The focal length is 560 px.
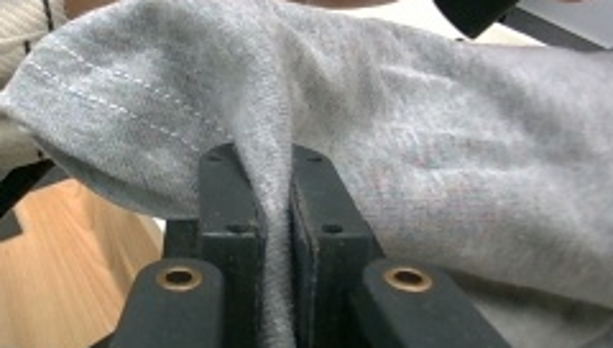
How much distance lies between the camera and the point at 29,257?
1.143 feet

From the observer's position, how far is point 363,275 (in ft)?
0.239

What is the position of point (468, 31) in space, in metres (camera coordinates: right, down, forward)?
(0.060, -0.054, 0.220)

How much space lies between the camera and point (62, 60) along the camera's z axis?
11.1 cm

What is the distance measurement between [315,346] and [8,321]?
30.0 cm

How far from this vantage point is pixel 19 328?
1.016 feet

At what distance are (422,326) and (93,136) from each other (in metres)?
0.078

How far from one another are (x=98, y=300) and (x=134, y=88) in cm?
25.3

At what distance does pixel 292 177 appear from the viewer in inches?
3.76

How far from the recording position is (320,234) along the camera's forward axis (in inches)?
3.06

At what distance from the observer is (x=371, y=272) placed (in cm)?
7.4

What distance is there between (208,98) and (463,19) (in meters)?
0.137

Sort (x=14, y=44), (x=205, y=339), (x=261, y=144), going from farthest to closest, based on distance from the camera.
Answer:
1. (x=14, y=44)
2. (x=261, y=144)
3. (x=205, y=339)

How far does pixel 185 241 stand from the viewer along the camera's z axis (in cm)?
8.8

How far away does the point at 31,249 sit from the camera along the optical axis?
353 mm

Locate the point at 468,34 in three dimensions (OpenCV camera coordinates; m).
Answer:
(0.060, -0.053, 0.222)

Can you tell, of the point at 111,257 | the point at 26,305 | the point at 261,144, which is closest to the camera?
the point at 261,144

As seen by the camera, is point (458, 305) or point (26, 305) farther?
point (26, 305)

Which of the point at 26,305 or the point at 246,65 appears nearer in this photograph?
the point at 246,65

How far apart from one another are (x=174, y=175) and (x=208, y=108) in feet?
0.053

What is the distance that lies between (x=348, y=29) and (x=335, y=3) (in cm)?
7.1

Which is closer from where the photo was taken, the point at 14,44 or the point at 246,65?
the point at 246,65

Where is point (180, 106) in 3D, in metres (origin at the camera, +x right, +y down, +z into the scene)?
(-0.027, -0.014, 0.115)
